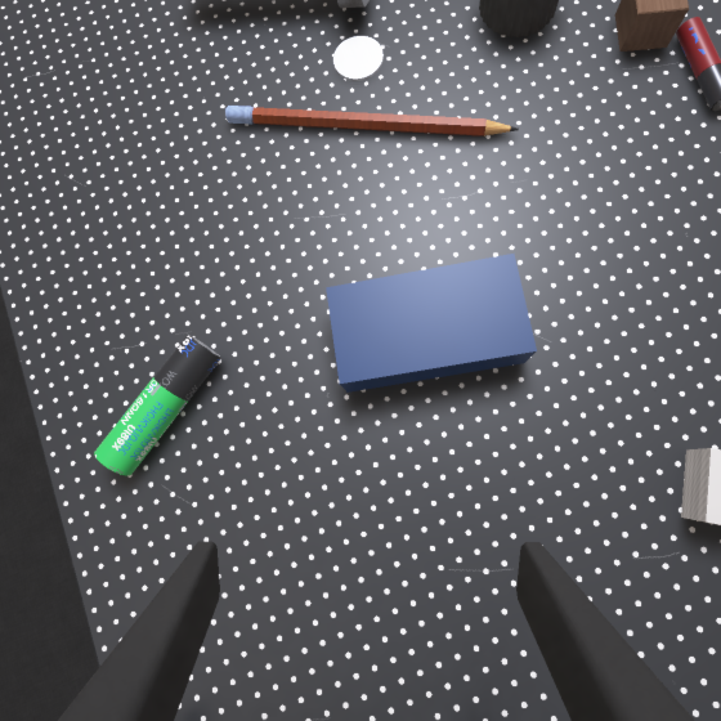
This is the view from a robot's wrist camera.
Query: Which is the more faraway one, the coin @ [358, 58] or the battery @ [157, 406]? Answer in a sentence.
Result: Between the coin @ [358, 58] and the battery @ [157, 406], the greater distance from the camera belongs to the coin.
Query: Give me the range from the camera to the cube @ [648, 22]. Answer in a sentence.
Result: Looking through the camera, the cube @ [648, 22] is about 22.9 cm away.
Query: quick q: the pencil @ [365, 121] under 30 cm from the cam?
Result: Yes.
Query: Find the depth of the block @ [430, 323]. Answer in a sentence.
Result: Along the camera's viewing axis, the block @ [430, 323] is 20.4 cm out.
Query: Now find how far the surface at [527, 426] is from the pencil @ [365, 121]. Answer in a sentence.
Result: The surface at [527, 426] lies at a distance from the pencil @ [365, 121] of about 16.3 cm.
